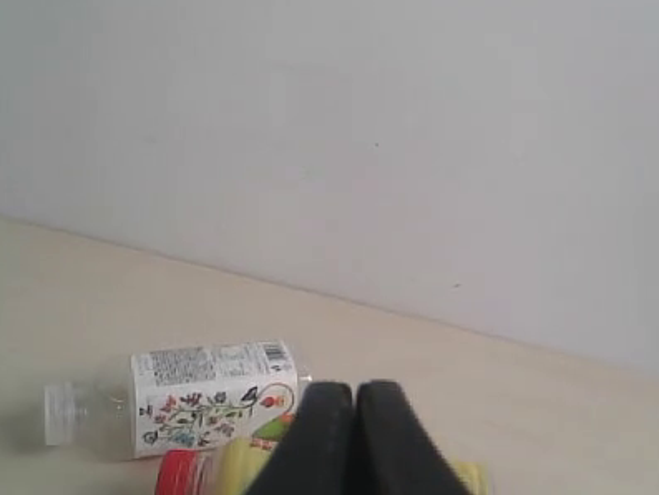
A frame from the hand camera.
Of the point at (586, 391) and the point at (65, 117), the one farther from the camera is the point at (65, 117).
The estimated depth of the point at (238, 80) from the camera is 75.6 centimeters.
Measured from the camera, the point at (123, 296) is 78.2 centimeters away.
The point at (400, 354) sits 73.4 centimeters from the camera.
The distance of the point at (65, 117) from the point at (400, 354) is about 41.6 centimeters.
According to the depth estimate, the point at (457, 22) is 66.8 centimeters from the camera.
